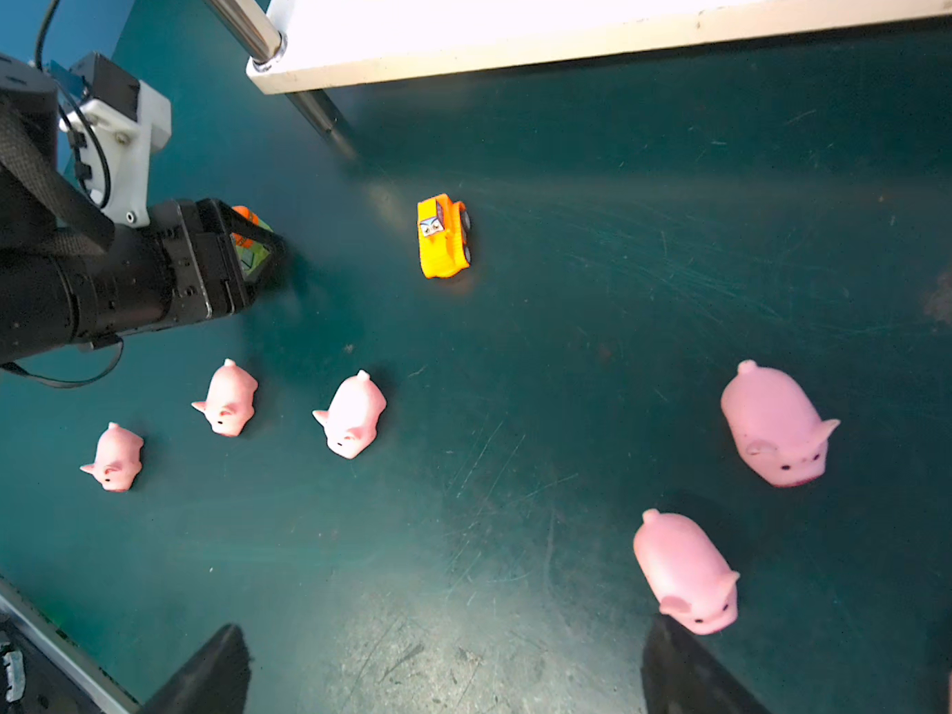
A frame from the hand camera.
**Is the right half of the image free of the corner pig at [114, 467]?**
yes

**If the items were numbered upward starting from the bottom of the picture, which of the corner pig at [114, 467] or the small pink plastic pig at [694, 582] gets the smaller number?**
the small pink plastic pig

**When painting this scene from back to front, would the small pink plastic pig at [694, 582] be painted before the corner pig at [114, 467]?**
no

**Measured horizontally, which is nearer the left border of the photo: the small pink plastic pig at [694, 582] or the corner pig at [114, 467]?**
the corner pig

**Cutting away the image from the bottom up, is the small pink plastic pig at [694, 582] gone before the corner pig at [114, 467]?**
yes

